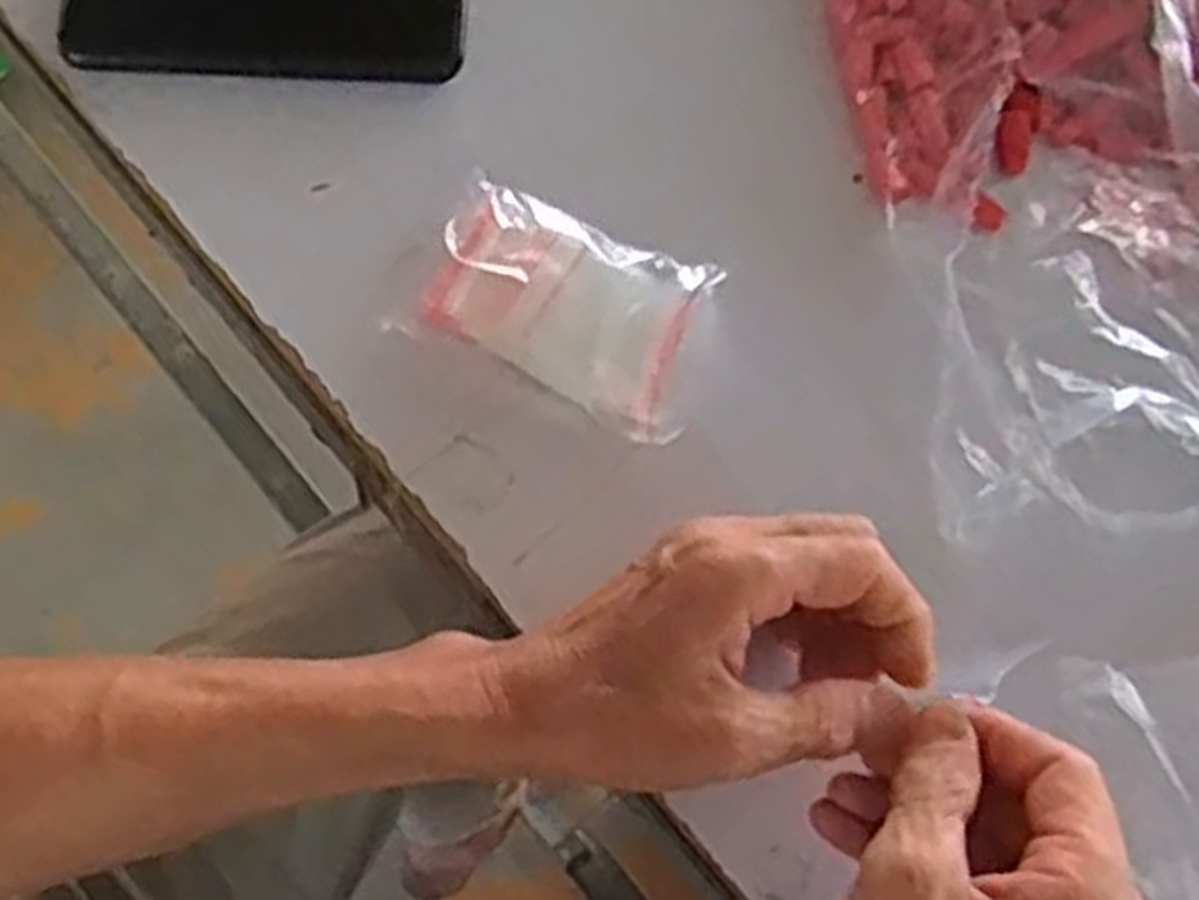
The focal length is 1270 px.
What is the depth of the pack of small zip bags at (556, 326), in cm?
46.1
